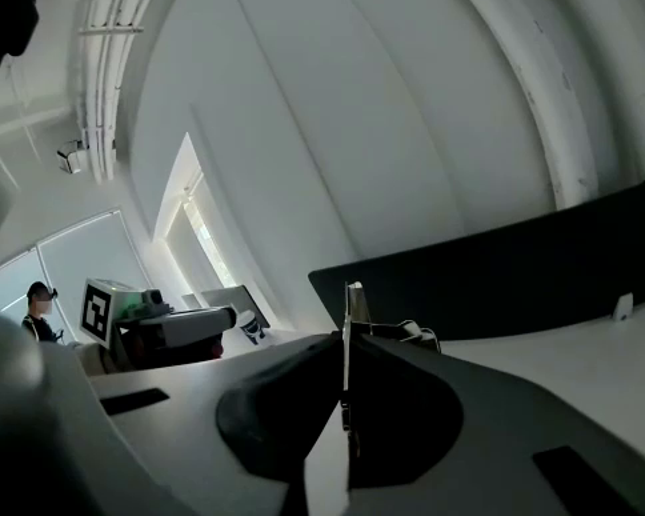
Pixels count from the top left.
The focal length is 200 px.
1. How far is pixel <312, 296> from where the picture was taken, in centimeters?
Approximately 76.7 cm
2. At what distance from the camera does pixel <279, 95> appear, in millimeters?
Approximately 471 mm
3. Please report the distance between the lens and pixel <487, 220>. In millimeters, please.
Approximately 346 mm
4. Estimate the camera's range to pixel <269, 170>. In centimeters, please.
Approximately 61.2 cm
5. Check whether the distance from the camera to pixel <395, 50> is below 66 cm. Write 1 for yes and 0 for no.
1
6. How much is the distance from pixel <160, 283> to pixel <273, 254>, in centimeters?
Approximately 244.9 cm
